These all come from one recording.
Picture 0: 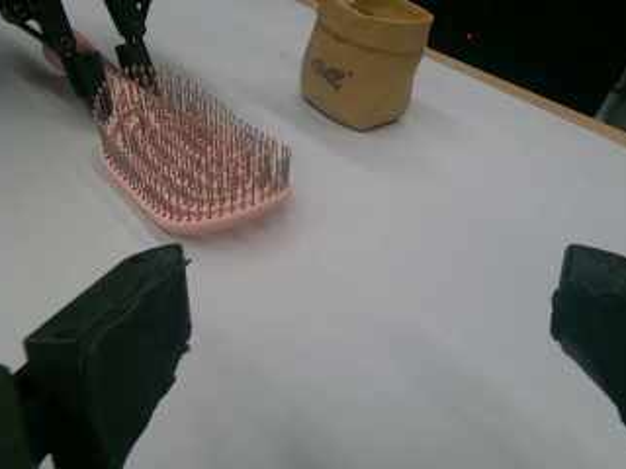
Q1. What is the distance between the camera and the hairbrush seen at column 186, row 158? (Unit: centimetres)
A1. 21.6 centimetres

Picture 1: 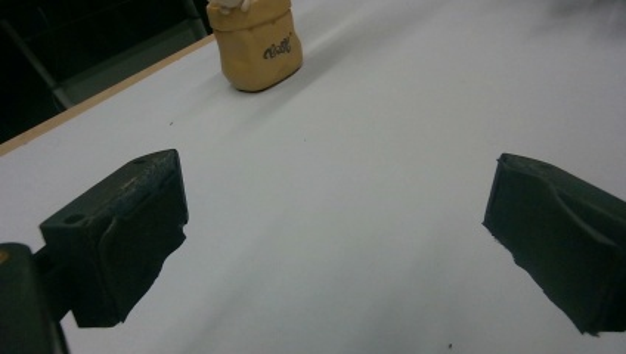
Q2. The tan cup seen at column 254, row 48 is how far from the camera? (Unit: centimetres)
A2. 28.9 centimetres

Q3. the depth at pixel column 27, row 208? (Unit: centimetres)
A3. 25.0 centimetres

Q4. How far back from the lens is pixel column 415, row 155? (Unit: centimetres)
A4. 21.0 centimetres

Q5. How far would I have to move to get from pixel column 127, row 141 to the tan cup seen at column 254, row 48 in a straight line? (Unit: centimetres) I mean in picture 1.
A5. 14.7 centimetres

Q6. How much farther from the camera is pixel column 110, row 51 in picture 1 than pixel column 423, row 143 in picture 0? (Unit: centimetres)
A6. 118.2 centimetres

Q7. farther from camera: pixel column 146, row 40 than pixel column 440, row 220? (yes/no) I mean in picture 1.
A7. yes

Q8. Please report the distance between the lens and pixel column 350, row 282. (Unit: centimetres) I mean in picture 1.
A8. 15.4 centimetres

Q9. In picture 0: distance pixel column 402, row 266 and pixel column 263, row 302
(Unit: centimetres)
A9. 7.0 centimetres

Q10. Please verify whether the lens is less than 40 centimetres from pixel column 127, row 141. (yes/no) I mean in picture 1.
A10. yes

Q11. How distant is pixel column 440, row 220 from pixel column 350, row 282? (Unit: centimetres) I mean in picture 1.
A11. 5.9 centimetres

